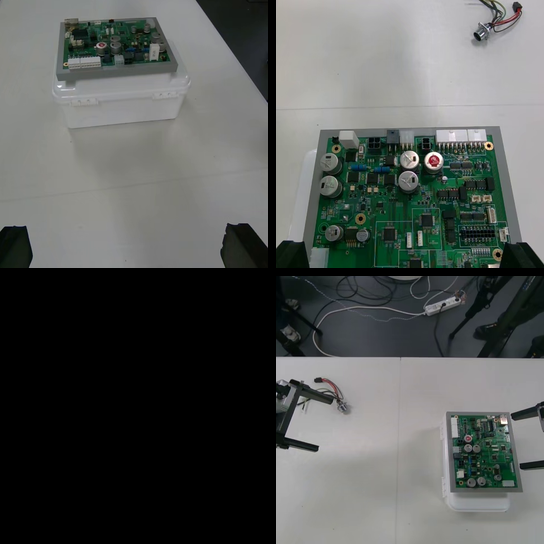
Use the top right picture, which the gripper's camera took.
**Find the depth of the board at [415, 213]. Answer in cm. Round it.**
Depth: 20 cm.

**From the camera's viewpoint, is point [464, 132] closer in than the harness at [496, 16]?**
yep

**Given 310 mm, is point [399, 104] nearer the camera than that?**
nope

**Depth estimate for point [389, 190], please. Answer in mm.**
208 mm.

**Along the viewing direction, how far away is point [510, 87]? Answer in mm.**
Somewhere near 436 mm.

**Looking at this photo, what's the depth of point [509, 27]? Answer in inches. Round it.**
Around 20 in.

